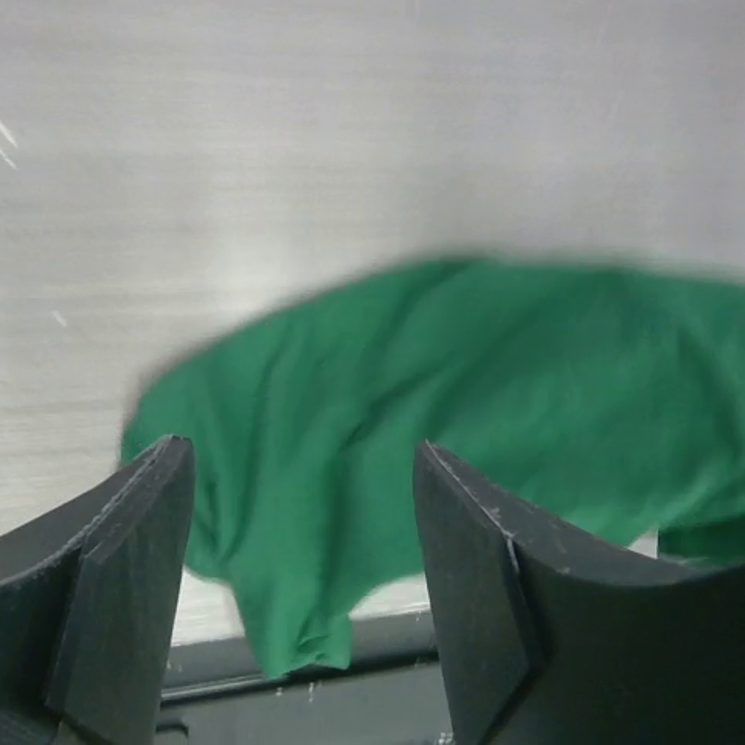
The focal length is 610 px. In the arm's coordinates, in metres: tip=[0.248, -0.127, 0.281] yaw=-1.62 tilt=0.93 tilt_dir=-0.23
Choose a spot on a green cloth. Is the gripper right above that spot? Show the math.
Green cloth: at (637, 402)
Spot straight below the gripper: (213, 417)
Error right in the picture ≈ 0.305 m
Error up in the picture ≈ 0.009 m
Picture right, in the arm's axes = (cos(yaw), sin(yaw)) = (cos(-1.62), sin(-1.62)) = (-0.049, -0.999)
Picture up, in the arm's axes = (-sin(yaw), cos(yaw)) = (0.999, -0.049)
Move = error right × picture right + error up × picture up = 0.305 × (-0.049, -0.999) + 0.009 × (0.999, -0.049) = (-0.006, -0.305) m
Target = tip + move = (0.248, -0.127) + (-0.006, -0.305) = (0.242, -0.432) m
Length of the move = √((-0.006)² + (-0.305)²) = 0.305 m
Lined up (within 0.02 m)? 0.305 ≥ 0.02, so no
